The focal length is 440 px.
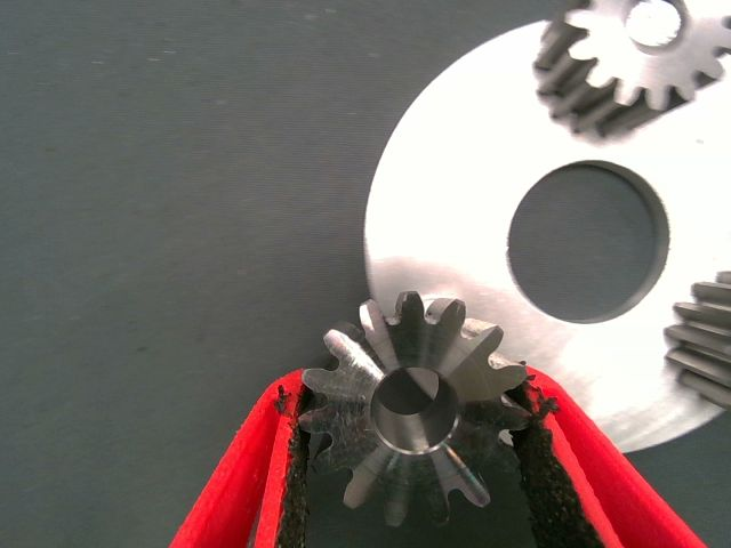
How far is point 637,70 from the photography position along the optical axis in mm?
104

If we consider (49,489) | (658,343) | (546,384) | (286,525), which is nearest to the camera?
(286,525)

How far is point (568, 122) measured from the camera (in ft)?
0.426

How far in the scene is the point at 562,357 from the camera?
5.36 inches

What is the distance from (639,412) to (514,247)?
0.065 meters

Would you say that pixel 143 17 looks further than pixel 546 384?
Yes

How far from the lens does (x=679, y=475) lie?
0.477 feet

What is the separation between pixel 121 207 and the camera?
146 mm

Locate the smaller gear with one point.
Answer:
(414,414)

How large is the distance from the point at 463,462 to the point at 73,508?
0.507ft

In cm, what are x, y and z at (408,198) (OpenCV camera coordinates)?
(1.1, -2.1, 13.4)

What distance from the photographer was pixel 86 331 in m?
0.150

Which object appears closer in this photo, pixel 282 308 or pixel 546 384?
pixel 546 384

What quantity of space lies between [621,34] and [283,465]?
0.119 metres

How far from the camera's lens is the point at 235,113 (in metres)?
0.142

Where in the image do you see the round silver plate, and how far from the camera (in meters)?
(457, 228), 0.134 meters

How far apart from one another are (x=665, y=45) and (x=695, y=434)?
0.122 metres

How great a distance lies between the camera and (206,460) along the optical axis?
0.498 feet

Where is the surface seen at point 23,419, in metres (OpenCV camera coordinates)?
(-0.124, 0.054, 0.154)
